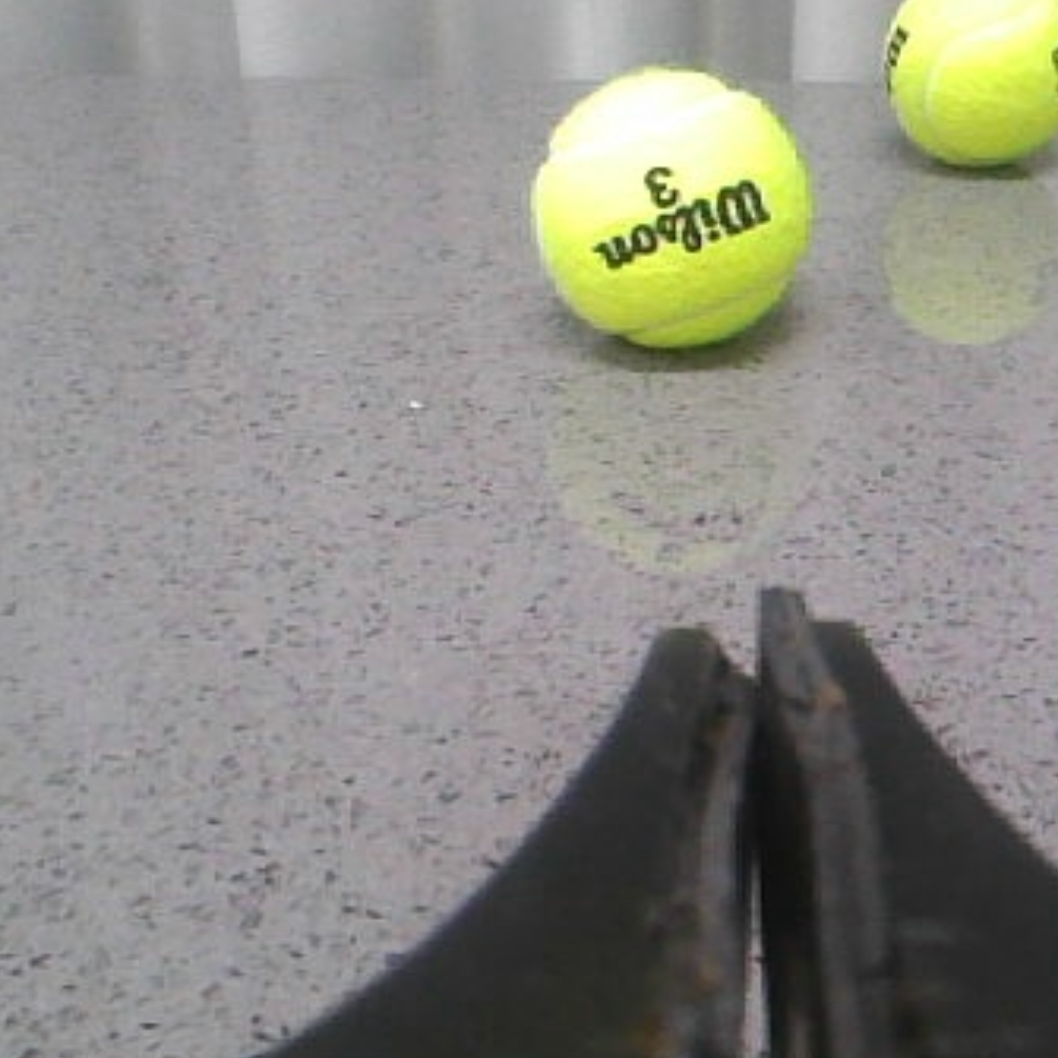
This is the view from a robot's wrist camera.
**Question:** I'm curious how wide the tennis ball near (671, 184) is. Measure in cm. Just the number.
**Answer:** 6.5

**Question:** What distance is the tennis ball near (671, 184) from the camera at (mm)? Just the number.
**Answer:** 361

